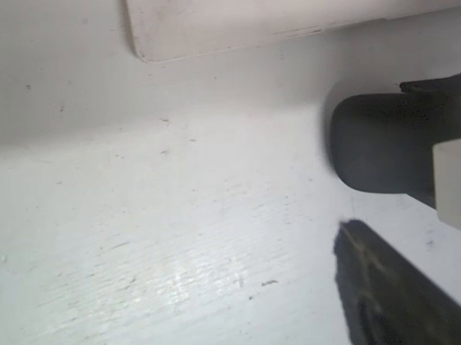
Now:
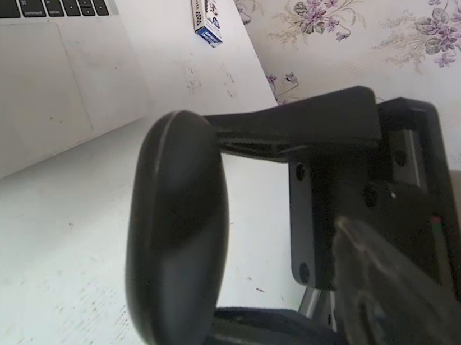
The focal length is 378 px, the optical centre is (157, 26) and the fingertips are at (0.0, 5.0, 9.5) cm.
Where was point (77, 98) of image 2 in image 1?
out of view
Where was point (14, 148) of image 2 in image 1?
[351, 5]
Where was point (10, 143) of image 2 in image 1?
[348, 1]
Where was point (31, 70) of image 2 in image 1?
out of view
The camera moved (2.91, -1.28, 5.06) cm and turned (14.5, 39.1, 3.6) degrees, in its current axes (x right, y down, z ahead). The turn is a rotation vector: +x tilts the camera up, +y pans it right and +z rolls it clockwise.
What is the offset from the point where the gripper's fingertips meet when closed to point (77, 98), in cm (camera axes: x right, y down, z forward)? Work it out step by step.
In image 1: out of view, so can't triangulate
Estimated depth ≈ 28.8 cm
Right of the camera ≈ -6.1 cm
Down from the camera ≈ 5.1 cm
Offset = (right, down, depth) − fingertips = (-6.1, 5.1, 28.8) − (0.0, 5.0, 9.5) = (-6.1, 0.1, 19.3) cm
Between the fingers? no
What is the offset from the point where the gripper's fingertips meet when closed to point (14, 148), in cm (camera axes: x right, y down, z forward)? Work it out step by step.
In image 1: (351, 5)
Lens distortion: small
Without the rotation = (351, 5) rotated by (-14.5, -39.1, -3.6) degrees = (78, 100)
Disparity in x = 78 − 14 = 64 px
Pixels from centre = 78 − 157 = -79 px
Depth = (focal length × move right − pixels from centre × move ahead) ÷ disparity = (378 × 2.91 − (-79) × 5.06) ÷ 64 = (1099.98 − (-399.74)) ÷ 64 = 1499.72 ÷ 64 = 23.4 cm
Right of the camera ≈ -8.9 cm
Down from the camera ≈ 7.1 cm
Offset = (right, down, depth) − fingertips = (-8.9, 7.1, 23.4) − (0.0, 5.0, 9.5) = (-8.9, 2.1, 13.9) cm
Between the fingers? no
